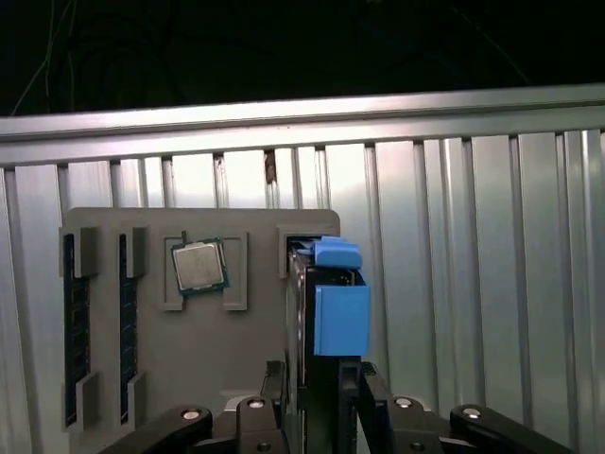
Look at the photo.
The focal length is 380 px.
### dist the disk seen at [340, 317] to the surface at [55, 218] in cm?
25.9 cm

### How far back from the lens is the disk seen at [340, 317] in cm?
13.2 cm

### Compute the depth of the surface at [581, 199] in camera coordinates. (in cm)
30.9 cm

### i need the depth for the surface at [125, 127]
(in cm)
28.6 cm

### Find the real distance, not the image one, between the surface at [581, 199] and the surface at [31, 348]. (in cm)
45.9 cm

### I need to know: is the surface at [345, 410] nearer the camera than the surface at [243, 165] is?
yes

